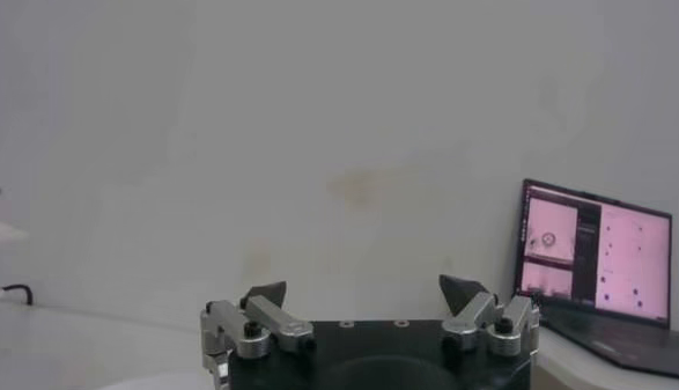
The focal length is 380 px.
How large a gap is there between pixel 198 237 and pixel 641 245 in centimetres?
93.5

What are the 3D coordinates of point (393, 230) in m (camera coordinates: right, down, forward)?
(0.107, 0.070, 0.748)

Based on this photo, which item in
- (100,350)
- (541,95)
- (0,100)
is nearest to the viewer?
(100,350)

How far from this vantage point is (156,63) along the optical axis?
2.287ft

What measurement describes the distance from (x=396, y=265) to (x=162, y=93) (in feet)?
1.782

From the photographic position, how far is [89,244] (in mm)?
671

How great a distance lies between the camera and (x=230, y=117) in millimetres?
699

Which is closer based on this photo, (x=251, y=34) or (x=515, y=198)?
(x=251, y=34)

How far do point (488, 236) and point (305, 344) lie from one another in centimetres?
71.0

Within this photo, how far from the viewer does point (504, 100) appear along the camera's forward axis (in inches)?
30.76

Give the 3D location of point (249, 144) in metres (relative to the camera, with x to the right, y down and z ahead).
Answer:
(-0.165, -0.093, 0.703)

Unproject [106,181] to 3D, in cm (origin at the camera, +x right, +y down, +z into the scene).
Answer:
(-41.2, -2.5, 68.1)

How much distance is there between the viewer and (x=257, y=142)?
0.705 metres

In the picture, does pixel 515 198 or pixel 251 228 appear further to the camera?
pixel 515 198

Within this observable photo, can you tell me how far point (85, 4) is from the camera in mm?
694

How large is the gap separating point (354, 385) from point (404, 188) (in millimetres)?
639

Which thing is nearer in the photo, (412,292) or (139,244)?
(139,244)

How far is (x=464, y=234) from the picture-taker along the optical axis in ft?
2.535

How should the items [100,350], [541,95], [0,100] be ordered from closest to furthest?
[100,350], [0,100], [541,95]

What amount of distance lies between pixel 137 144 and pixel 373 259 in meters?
0.483

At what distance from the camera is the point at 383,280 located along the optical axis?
0.746 m

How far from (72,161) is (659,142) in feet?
4.013

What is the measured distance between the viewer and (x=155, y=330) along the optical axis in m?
0.656
